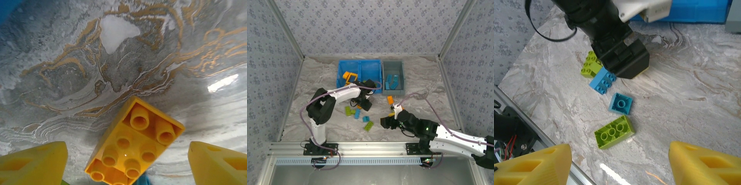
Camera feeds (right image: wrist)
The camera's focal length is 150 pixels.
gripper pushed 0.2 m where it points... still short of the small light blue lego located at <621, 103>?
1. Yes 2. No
2.
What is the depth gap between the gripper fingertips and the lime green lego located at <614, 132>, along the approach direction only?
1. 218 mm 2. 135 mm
2.
